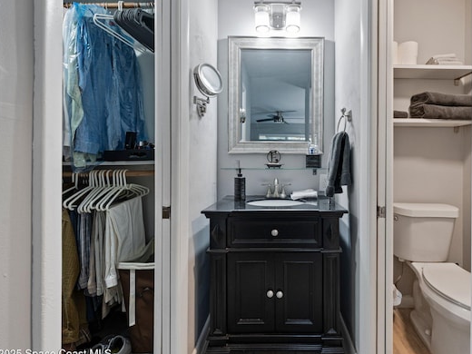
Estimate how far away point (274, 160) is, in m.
2.346
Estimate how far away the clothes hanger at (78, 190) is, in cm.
169.5
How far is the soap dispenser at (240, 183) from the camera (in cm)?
207.8
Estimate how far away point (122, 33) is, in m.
1.766
